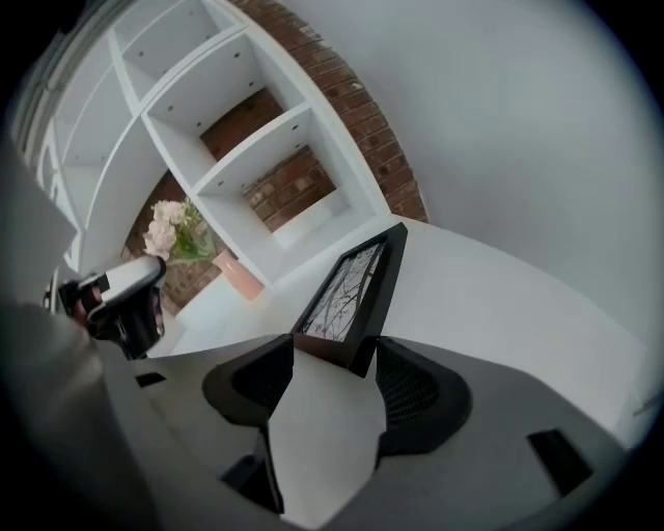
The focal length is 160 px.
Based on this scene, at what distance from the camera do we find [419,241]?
19.5 cm

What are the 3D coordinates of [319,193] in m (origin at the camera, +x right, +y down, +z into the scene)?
(-0.055, -0.250, 0.551)

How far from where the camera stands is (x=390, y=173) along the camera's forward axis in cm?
56.7

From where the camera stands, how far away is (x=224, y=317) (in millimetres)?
366

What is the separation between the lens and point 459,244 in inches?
5.95

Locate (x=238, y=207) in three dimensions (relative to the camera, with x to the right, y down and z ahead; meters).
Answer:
(-0.246, -0.137, 0.355)

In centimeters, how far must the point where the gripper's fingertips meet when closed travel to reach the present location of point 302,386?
7.7

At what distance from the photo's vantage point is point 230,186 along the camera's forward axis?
311 millimetres

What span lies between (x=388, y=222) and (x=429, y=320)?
20.5cm

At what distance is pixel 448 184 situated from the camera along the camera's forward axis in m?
0.449

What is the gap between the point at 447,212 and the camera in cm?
54.4

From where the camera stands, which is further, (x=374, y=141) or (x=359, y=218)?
(x=374, y=141)

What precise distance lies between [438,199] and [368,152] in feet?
1.107

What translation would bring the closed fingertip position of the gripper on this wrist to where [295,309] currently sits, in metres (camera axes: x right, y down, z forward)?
(-0.053, 0.022, 0.125)

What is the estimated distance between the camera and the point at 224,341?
0.890 ft

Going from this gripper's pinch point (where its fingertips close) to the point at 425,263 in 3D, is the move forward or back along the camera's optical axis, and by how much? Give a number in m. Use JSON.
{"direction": "forward", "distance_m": 0.055}

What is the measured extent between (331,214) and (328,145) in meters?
0.241

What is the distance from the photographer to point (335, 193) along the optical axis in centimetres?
47.9

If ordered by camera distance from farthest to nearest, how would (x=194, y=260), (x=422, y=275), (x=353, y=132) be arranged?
(x=353, y=132), (x=194, y=260), (x=422, y=275)

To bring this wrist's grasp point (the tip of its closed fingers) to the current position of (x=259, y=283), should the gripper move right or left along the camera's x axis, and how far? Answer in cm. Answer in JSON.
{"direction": "left", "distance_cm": 17.8}

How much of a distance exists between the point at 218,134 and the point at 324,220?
510mm

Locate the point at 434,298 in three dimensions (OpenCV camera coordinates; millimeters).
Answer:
(92, 34, 128)

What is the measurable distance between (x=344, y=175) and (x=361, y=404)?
0.373 meters

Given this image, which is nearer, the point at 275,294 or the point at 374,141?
the point at 275,294

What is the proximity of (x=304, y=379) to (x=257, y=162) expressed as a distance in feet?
1.332

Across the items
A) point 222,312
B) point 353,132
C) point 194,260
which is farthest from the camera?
point 353,132
